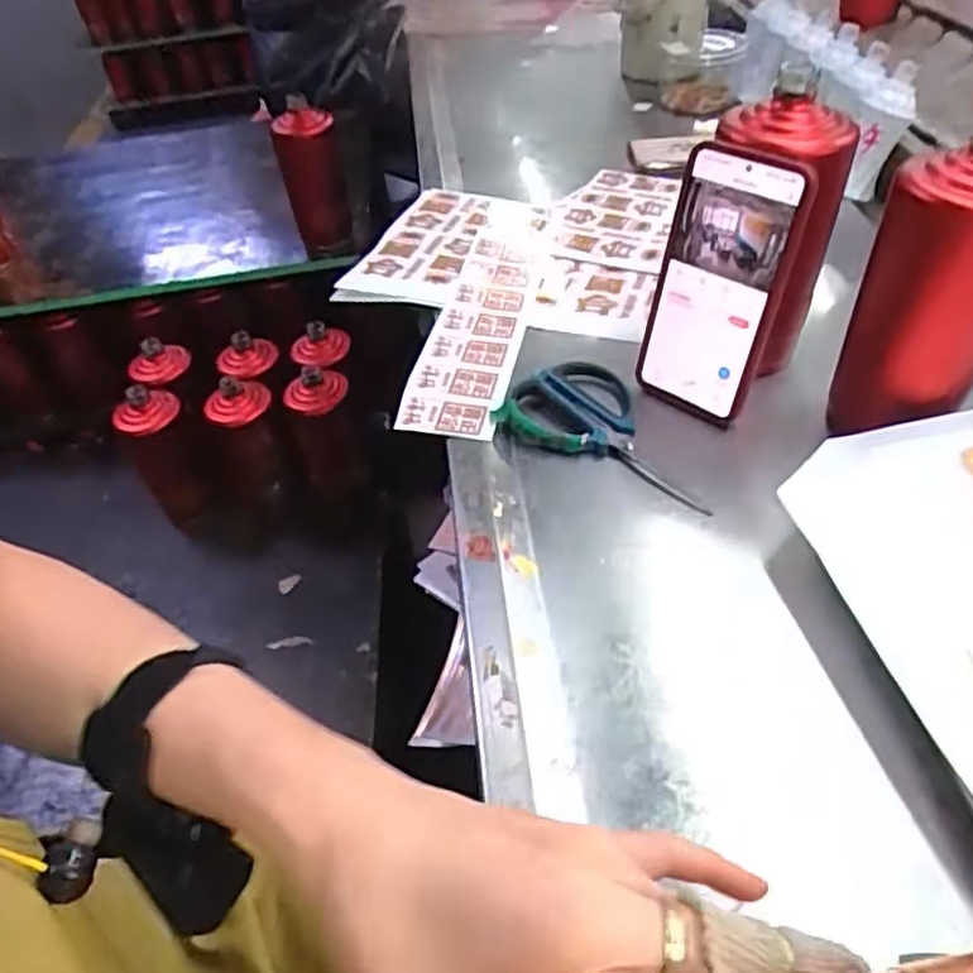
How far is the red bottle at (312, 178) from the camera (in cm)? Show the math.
Edge pixels: (296, 97), (327, 258)
Physical span parallel to the image plane ~ 21.6 cm
Apparent span = sqrt((327 - 296)**2 + (258 - 97)**2) = 164 px
Focal length ~ 800 px
Distance from the camera = focal length * physical span / apparent span = 800 * 21.6 / 164 = 105.4 cm
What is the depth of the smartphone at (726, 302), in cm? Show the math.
Edge pixels: (758, 152), (682, 410)
Physical span parallel to the image plane ~ 17.5 cm
Apparent span = sqrt((758 - 682)**2 + (410 - 152)**2) = 269 px
Distance from the camera = focal length * physical span / apparent span = 800 * 17.5 / 269 = 52.0 cm
